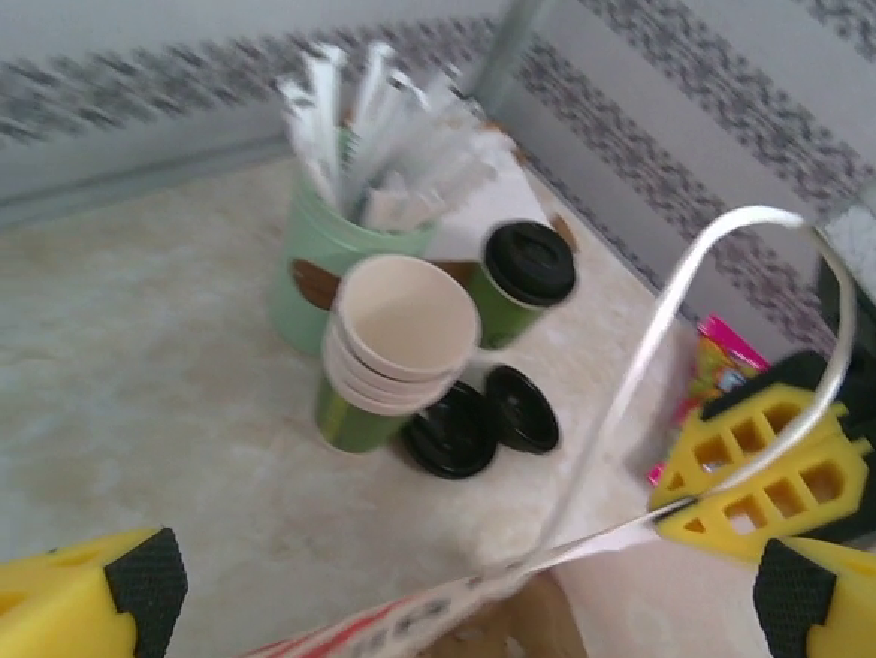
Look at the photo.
Would a small leftward shift of the gripper, as seen by the wrist camera, take it away from or toward the takeout coffee at column 520, row 277?

away from

Would an arrow drawn from the gripper pointing toward the stacked cups at column 393, row 344 aim to the left or right?

left

